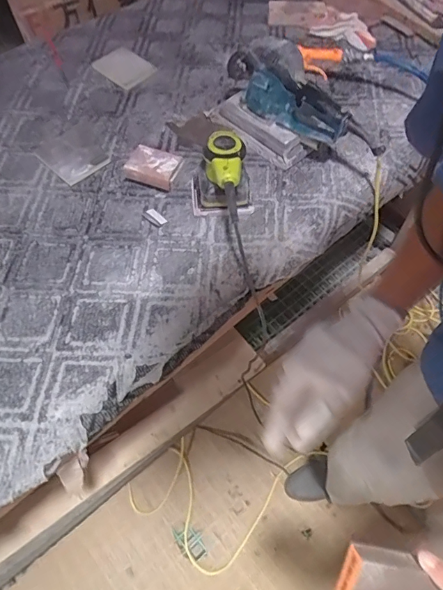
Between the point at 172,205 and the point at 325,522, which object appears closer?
the point at 172,205

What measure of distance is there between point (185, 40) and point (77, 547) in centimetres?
142.3

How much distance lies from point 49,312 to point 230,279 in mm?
307

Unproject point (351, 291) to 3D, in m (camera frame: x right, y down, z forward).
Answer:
(0.447, -0.013, 1.472)

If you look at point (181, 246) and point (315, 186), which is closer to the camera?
point (181, 246)

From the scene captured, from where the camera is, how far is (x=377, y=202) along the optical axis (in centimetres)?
88.6

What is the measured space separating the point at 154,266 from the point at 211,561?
35.94 inches

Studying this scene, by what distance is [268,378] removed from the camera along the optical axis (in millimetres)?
1426

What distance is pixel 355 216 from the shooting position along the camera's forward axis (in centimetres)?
86.1

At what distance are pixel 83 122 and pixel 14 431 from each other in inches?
27.34

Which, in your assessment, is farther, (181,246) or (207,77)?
(207,77)

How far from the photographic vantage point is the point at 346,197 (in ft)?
2.76

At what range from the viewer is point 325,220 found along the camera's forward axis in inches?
32.20

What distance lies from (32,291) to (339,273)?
1.28 meters

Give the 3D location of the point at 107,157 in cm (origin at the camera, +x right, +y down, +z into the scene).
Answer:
(-24.1, -29.1, 90.5)

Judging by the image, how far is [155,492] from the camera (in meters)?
1.26

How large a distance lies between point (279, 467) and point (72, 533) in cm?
62.5

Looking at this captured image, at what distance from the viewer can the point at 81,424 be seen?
63.0 centimetres

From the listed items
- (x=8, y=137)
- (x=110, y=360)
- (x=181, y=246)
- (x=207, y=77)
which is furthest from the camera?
(x=207, y=77)

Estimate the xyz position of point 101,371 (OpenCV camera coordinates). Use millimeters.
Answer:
(-183, 116, 652)

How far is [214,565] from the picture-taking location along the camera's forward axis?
119.2cm

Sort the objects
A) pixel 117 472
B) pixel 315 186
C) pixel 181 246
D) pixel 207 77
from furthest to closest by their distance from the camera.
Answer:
1. pixel 117 472
2. pixel 207 77
3. pixel 315 186
4. pixel 181 246

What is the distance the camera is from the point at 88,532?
122.8 cm
